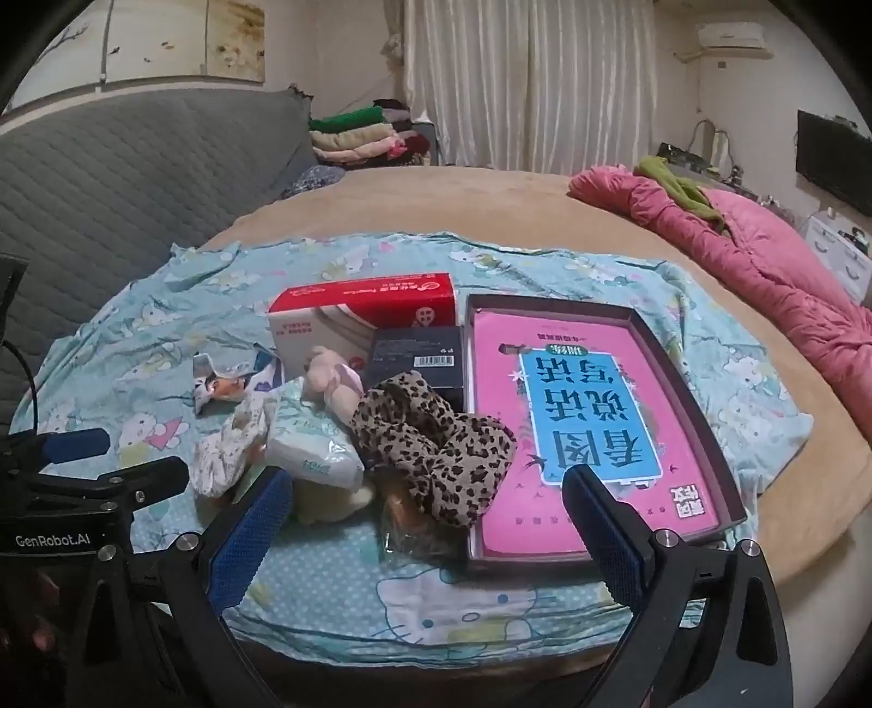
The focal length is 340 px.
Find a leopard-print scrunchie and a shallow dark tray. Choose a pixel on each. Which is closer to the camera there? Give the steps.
Leopard-print scrunchie: pixel (436, 441), depth ≈ 20.8 cm
Shallow dark tray: pixel (677, 400), depth ≈ 27.5 cm
Depths: 20.8 < 27.5
Closer to the camera: leopard-print scrunchie
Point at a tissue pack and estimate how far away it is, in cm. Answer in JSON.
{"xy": [316, 452], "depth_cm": 16.8}
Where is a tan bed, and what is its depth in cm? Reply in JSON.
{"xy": [490, 201], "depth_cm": 90.2}
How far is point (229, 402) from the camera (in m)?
0.30
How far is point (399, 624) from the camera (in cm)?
16.5
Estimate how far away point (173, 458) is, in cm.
12.3
